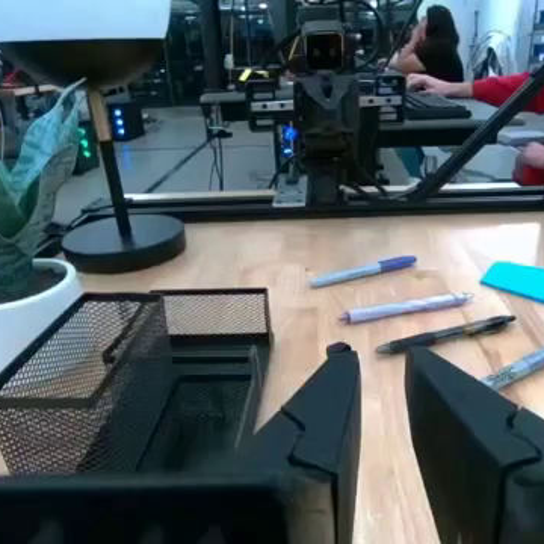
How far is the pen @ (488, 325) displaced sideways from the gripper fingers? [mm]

131 millimeters to the right or so.

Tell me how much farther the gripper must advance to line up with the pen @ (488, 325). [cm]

30.9 centimeters more.

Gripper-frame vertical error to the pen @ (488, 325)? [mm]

Shift 139 millimeters down.

